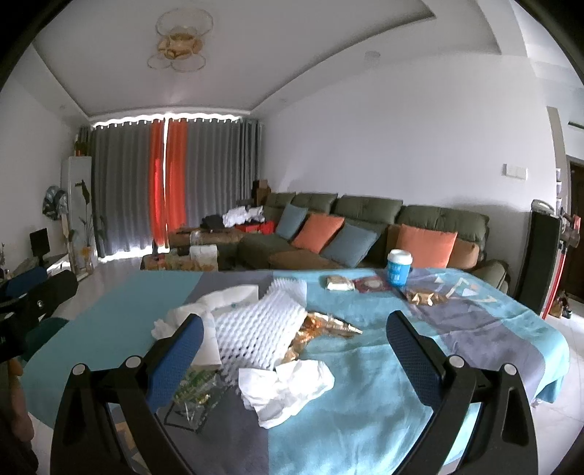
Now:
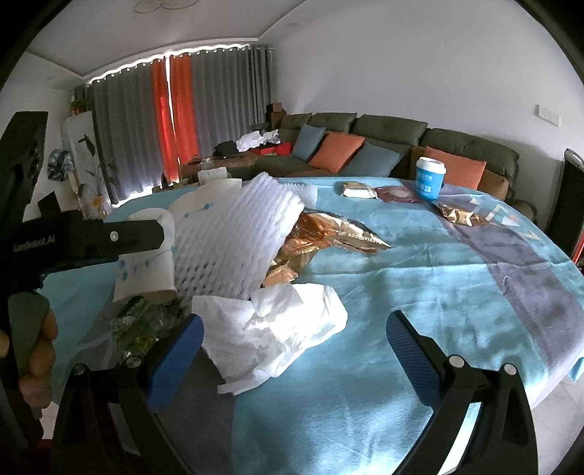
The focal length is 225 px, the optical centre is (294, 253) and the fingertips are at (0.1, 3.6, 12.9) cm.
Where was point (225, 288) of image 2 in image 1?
[257, 363]
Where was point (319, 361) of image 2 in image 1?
[318, 406]
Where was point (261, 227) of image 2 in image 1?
[281, 326]
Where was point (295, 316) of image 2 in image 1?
[301, 380]
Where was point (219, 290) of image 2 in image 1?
[252, 364]
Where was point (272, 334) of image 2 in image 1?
[288, 391]
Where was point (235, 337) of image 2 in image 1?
[266, 393]
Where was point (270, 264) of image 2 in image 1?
[286, 349]
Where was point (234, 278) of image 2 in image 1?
[264, 357]
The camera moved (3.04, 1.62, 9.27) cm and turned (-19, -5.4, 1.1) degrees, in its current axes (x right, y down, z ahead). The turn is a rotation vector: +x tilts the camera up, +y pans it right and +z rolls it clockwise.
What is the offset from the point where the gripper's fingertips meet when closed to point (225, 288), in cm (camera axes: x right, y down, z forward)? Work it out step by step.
In image 1: (257, 363)
Lens distortion: small
Corrected for the turn = (257, 363) rotated by (19, 5.4, -1.1) degrees = (282, 281)
Parallax in x = 282 - 225 = 57 px
Pixels from centre = 282 - 294 = -12 px
Depth = (focal length * move right - pixels from centre * move ahead) / parallax = (225 * 3.04 - (-12) * 9.27) / 57 = (684 - (-111.24)) / 57 = 795.24 / 57 = 14.0 cm
Right of the camera = (x - centre x) * depth / focal length = (225 - 294) * 14.0 / 225 = -4.3 cm
Down from the camera = (y - centre y) * depth / focal length = (288 - 253) * 14.0 / 225 = 2.2 cm
Offset = (right, down, depth) - fingertips = (-4.3, 2.2, 14.0) - (0.1, 3.6, 12.9) = (-4.4, -1.4, 1.1) cm
If I closed now, would that point be between the fingertips? maybe
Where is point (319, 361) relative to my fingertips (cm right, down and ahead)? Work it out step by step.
In image 1: (318, 406)
Lens distortion: too large to triangulate
Depth by eye ~ 13.4 cm
Right of the camera ~ 1.6 cm
Down from the camera ~ 7.0 cm
Offset = (right, down, depth) - fingertips = (1.6, 7.0, 13.4) - (0.1, 3.6, 12.9) = (1.5, 3.4, 0.5) cm
If I closed now, would that point be between the fingertips? no
